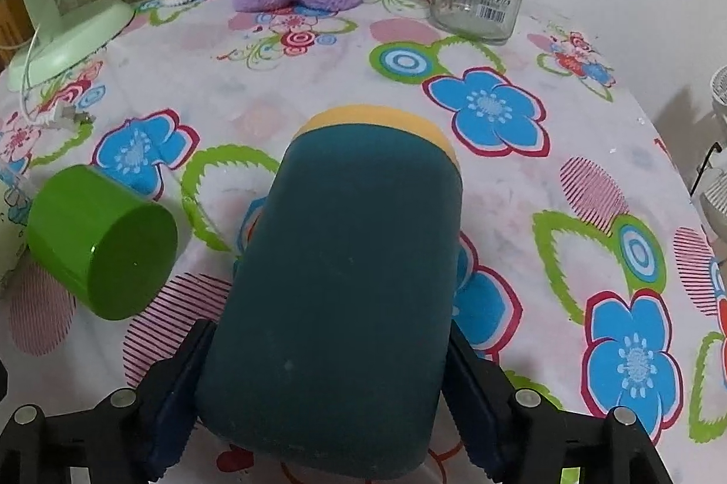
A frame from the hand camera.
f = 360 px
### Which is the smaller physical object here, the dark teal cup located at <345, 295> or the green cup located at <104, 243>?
the green cup

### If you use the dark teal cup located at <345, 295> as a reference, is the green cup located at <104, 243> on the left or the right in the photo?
left

